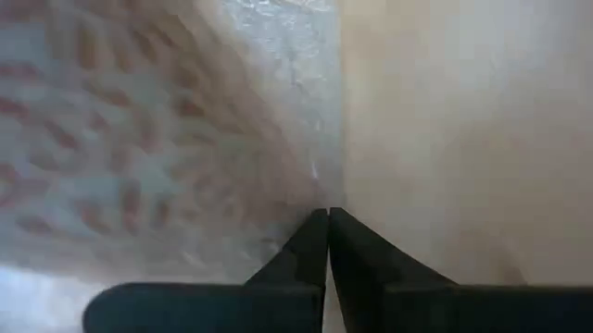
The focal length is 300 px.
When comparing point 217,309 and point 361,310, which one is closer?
point 217,309

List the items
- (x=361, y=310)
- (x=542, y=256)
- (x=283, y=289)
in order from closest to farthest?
(x=283, y=289), (x=361, y=310), (x=542, y=256)

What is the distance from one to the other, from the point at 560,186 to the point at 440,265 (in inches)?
2.04

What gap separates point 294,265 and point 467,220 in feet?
0.277

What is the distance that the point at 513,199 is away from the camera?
0.113 meters

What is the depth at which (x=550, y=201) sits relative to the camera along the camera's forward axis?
10.7 cm

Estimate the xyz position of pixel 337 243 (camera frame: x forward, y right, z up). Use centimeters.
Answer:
(8.7, 1.2, -2.2)

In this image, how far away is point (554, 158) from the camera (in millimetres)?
113

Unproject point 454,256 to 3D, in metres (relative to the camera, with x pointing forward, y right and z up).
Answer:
(0.113, 0.060, -0.034)

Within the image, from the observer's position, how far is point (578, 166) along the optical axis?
0.354ft

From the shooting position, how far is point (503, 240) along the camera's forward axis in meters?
0.108

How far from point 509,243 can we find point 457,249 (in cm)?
1.7

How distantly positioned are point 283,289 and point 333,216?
0.064 metres

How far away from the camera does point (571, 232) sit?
0.100 metres

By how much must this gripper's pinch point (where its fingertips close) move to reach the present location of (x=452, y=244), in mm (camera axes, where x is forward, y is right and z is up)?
(5, 49, -11)

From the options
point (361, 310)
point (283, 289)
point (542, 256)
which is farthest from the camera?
point (542, 256)

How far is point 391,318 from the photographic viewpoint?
0.053 meters

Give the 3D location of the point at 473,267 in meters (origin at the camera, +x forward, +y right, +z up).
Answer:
(0.109, 0.065, -0.036)

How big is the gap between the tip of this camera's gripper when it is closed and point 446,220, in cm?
4.9

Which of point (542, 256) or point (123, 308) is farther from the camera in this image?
point (542, 256)

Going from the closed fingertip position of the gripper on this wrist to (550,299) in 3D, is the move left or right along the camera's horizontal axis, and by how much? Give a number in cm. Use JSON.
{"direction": "right", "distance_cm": 1.9}

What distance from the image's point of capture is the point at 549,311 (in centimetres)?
3.5

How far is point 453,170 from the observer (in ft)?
0.409

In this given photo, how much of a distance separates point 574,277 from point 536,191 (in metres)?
0.032

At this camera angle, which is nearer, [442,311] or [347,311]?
[442,311]
